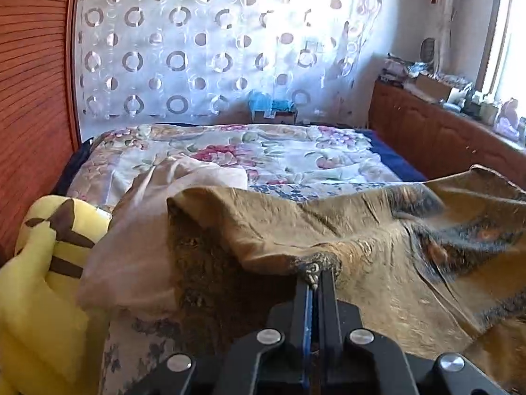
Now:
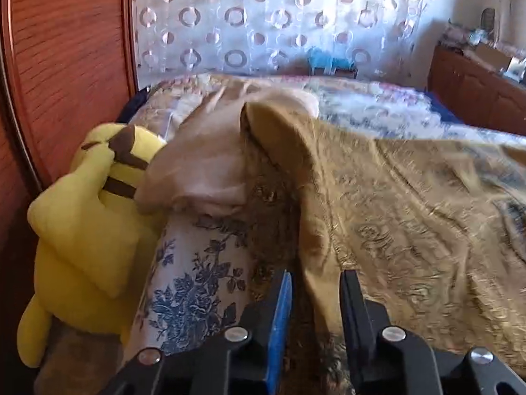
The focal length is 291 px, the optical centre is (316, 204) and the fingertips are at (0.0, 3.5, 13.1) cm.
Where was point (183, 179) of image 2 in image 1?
[118, 284]
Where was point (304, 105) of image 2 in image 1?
[232, 181]
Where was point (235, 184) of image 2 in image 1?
[165, 290]
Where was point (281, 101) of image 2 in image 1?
[208, 183]
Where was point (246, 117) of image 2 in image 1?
[174, 205]
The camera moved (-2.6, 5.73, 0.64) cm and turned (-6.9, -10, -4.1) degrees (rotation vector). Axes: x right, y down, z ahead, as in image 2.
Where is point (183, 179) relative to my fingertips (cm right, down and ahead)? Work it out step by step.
In image 1: (118, 284)
Lens distortion: too large to triangulate
Estimated depth ≈ 24.3 cm
Right of the camera ≈ -12.0 cm
Down from the camera ≈ -2.3 cm
From the fingertips = (right, down, depth) - fingertips = (-12.0, -2.3, 24.3) - (0.0, 3.5, 13.1) = (-12.0, -5.8, 11.2) cm
If I closed now, would that point be between the fingertips? no
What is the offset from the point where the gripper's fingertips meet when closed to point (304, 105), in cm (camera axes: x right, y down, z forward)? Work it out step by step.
In image 1: (232, 181)
Lens distortion: too large to triangulate
Estimated depth ≈ 34.8 cm
Right of the camera ≈ -1.5 cm
Down from the camera ≈ -12.3 cm
From the fingertips = (right, down, depth) - fingertips = (-1.5, -12.3, 34.8) - (0.0, 3.5, 13.1) = (-1.5, -15.8, 21.7) cm
If I closed now, would that point be between the fingertips? no
